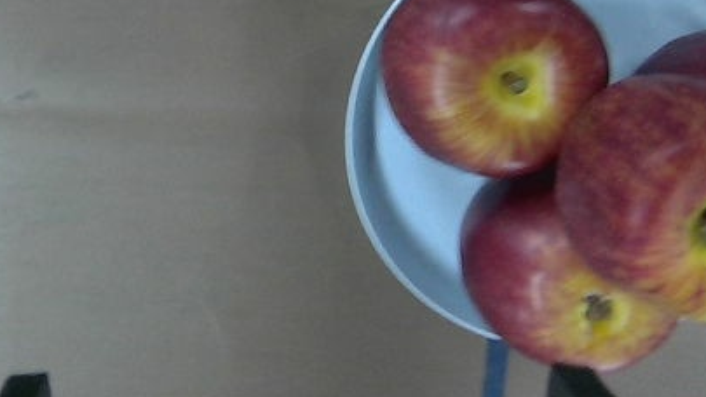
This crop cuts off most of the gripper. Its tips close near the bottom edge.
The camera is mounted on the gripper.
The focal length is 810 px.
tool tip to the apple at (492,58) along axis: 4.3 in
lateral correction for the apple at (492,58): right
